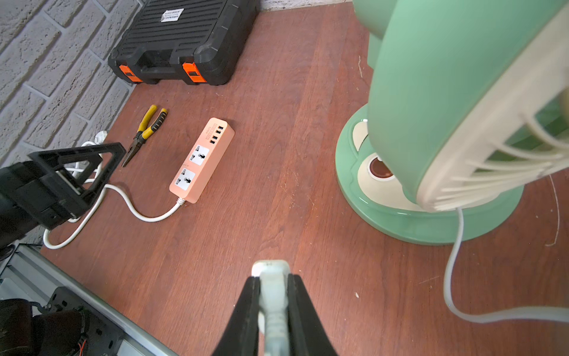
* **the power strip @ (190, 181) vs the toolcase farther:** the toolcase
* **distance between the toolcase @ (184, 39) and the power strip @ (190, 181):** 33.0 cm
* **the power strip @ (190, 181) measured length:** 16.0 cm
